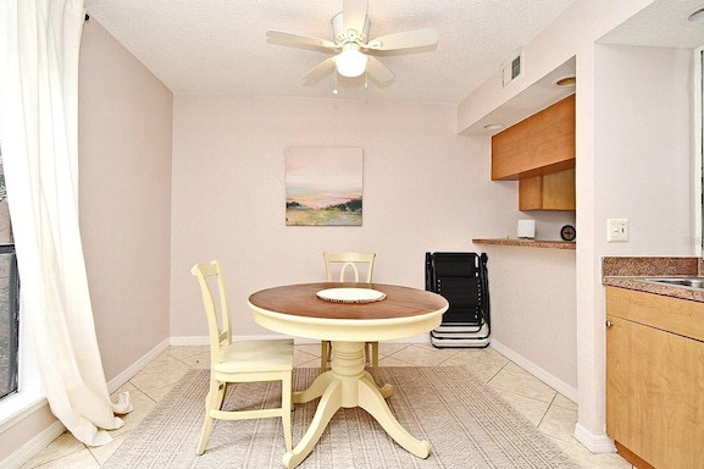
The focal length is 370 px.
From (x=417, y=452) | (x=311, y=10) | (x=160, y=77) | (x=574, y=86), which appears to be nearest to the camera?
(x=417, y=452)

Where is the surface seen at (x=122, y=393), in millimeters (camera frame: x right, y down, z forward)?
(-1468, 1018, 2307)

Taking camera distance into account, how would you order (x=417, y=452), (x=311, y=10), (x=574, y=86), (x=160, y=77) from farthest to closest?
(x=160, y=77) → (x=574, y=86) → (x=311, y=10) → (x=417, y=452)

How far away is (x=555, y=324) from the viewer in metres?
2.87

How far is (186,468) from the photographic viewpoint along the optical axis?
5.61 ft

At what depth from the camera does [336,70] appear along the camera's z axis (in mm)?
2654

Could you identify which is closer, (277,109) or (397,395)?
(397,395)

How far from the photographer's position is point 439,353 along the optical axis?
11.6ft

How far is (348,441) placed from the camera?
77.7 inches

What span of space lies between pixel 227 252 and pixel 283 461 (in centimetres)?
234

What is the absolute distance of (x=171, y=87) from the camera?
11.4 ft

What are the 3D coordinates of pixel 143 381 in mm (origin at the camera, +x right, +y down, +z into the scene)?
(-1566, 1102, 2712)

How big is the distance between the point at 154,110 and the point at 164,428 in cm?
254

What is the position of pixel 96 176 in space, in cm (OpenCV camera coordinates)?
(-166, -38, 237)

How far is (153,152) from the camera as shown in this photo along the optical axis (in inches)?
125

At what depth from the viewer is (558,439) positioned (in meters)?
2.08

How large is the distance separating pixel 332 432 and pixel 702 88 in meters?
2.71

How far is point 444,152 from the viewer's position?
13.0 feet

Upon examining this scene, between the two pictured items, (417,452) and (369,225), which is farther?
(369,225)

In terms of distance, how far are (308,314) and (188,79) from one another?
2699 mm

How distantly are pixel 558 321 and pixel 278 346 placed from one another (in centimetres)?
209

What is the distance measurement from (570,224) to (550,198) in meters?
0.55

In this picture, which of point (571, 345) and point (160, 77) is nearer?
point (571, 345)
